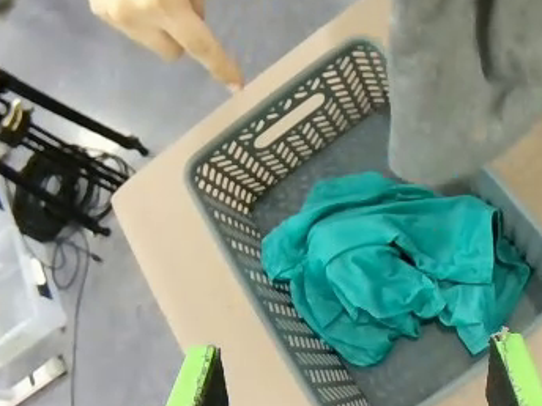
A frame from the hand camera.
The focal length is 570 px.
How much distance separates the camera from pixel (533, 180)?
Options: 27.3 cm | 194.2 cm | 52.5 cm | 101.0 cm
52.5 cm
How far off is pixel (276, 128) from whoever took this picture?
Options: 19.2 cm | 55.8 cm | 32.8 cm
55.8 cm
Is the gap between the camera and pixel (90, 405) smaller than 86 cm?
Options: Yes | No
No
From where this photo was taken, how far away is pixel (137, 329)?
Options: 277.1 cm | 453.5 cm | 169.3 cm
169.3 cm
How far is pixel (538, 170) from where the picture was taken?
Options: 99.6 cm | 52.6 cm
52.6 cm
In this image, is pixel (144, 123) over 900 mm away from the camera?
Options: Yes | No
Yes
